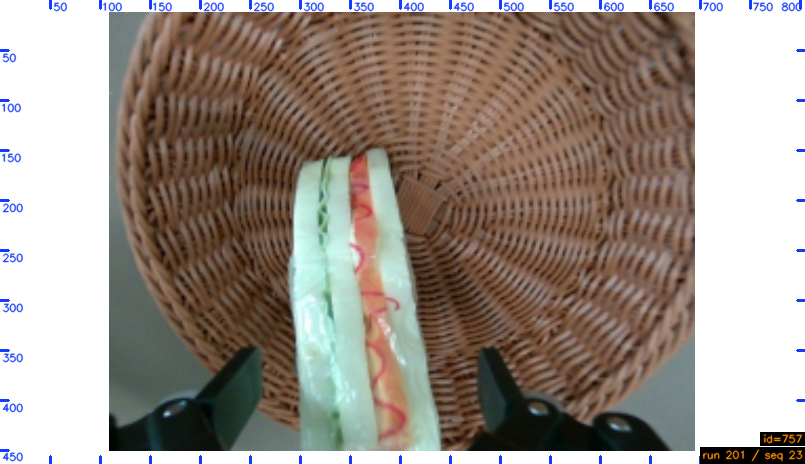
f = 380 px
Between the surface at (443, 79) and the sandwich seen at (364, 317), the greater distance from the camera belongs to the surface at (443, 79).
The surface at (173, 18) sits 159mm from the camera.
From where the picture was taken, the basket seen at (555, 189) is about 211mm away.
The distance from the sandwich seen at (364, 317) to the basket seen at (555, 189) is 130mm.
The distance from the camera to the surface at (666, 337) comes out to 189mm.
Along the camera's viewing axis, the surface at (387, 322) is 153mm out.
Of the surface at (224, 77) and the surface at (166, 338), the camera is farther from the surface at (166, 338).
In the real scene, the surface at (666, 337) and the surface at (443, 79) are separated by 174mm, point to point.
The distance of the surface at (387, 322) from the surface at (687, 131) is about 156mm.
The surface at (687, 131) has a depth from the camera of 168mm.
